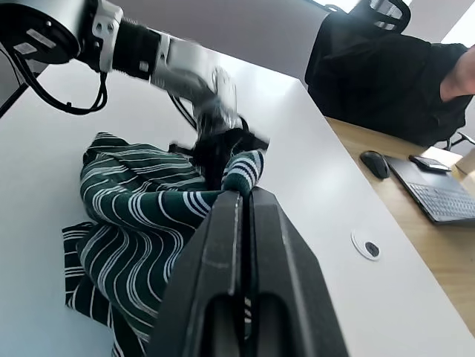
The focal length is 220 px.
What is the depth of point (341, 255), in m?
0.392
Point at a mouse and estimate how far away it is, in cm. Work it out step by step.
Position in the image: (376, 164)
Endpoints: (366, 151), (388, 176)
Apparent size = sqrt((388 - 366)^2 + (176 - 151)^2) = 33 px
Actual size: about 9.7 cm
Distance = focal length * actual size / apparent size = 220 * 9.7 / 33 = 64.7 cm
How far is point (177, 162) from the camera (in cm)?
34.4
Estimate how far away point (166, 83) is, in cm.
28.1
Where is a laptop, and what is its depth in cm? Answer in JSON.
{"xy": [441, 196], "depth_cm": 68.0}
